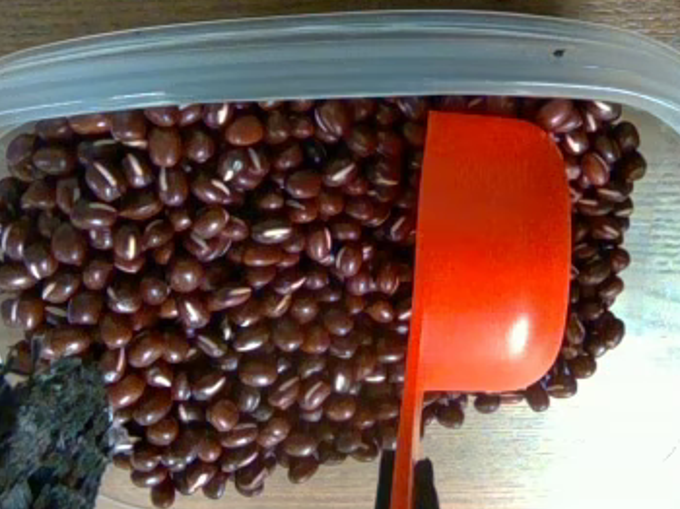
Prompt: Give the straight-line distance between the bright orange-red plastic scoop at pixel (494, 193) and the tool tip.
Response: roughly 3.9 centimeters

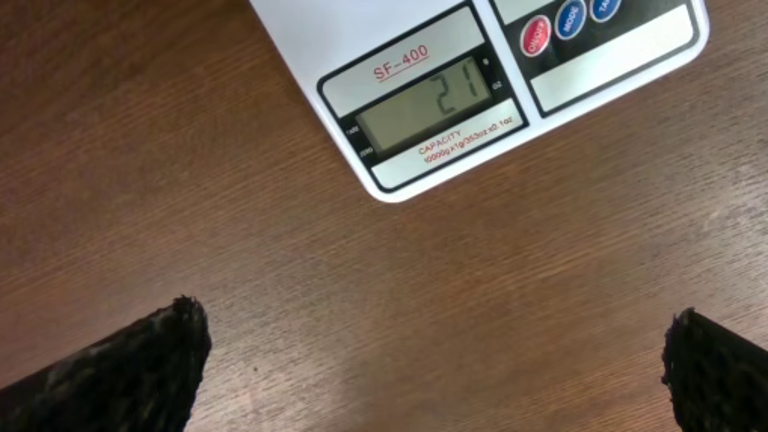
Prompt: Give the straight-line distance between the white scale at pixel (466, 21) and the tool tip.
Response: roughly 12.4 centimeters

